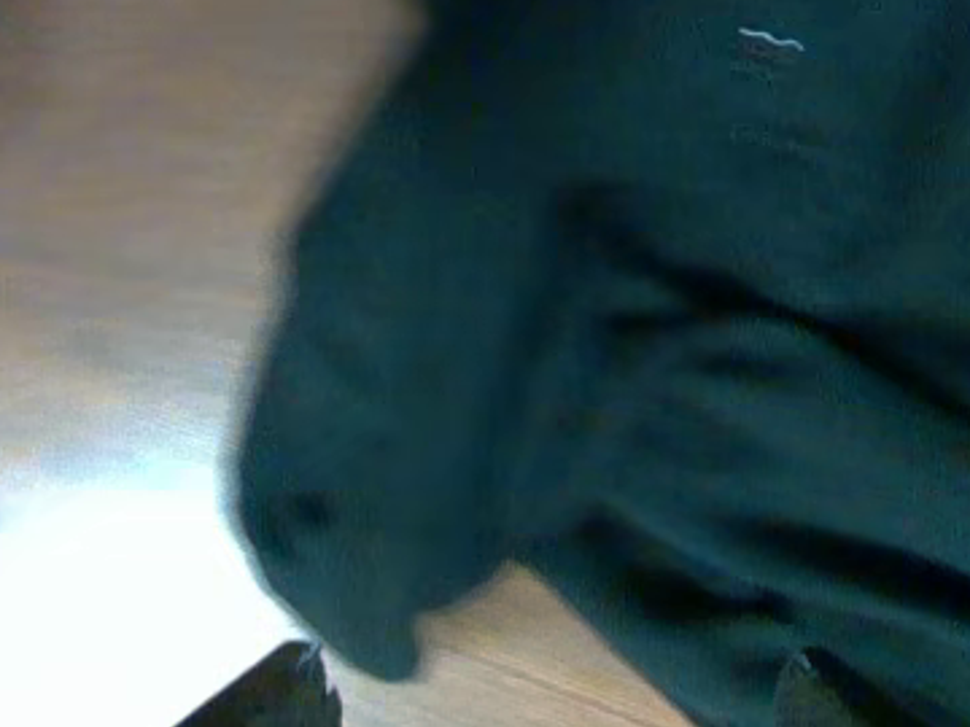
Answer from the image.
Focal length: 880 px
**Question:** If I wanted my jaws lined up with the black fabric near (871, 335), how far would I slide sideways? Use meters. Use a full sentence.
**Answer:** With respect to the gripper tips, the lateral displacement of the black fabric near (871, 335) is 0.093 m to the right.

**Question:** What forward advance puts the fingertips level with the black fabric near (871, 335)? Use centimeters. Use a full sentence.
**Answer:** Looking down the gripper's axis, the fingertips are behind the black fabric near (871, 335) by 16.4 cm.

